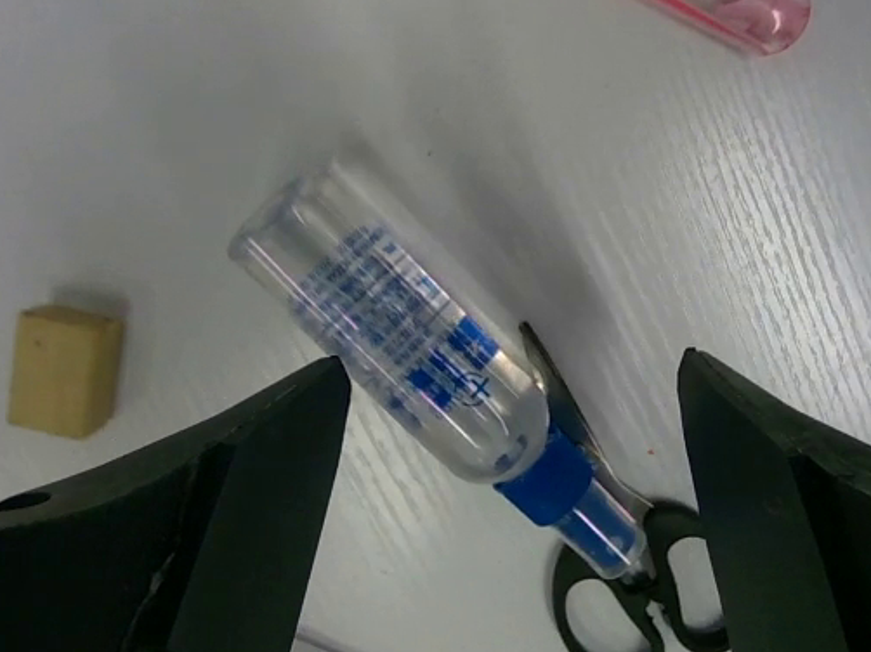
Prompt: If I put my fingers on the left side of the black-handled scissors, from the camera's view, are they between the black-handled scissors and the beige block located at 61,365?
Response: Yes

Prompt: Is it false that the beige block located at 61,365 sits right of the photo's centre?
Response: Yes

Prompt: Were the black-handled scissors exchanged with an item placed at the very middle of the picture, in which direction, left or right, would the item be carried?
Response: Right

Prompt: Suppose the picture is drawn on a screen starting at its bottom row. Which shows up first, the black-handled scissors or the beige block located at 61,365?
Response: The black-handled scissors

